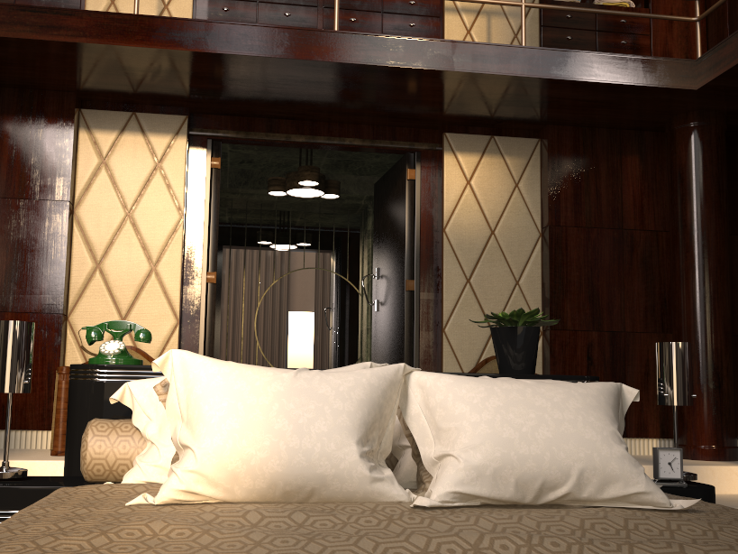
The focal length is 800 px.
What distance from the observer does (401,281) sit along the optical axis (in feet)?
16.0

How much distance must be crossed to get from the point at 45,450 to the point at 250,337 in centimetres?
247

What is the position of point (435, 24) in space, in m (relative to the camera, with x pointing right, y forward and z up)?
(0.40, 4.94, 1.53)

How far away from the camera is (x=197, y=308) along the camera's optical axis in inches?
178

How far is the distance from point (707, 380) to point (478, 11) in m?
2.53

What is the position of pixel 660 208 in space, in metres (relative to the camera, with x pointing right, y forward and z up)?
(1.74, 4.86, 0.40)

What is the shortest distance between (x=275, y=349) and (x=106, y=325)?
4.10 m

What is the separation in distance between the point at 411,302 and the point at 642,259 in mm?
1389

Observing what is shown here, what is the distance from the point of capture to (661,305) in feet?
15.7

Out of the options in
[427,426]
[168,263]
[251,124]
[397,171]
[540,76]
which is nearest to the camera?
[427,426]

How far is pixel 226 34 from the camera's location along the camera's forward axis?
387 centimetres

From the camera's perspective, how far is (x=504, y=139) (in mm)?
4845

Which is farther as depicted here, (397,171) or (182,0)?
(397,171)

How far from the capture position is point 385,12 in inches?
193

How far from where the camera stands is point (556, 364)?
15.1 feet

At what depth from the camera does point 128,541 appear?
1.10 meters

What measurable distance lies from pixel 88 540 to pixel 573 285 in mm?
3941

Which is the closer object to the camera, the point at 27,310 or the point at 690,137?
the point at 27,310

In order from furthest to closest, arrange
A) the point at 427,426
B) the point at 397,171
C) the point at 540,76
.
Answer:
1. the point at 397,171
2. the point at 540,76
3. the point at 427,426

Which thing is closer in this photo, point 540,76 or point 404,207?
point 540,76

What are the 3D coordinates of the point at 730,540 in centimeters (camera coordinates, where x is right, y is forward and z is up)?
(56, 125, -41)

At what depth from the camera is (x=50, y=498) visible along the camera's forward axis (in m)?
1.55

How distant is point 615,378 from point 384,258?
5.31 ft
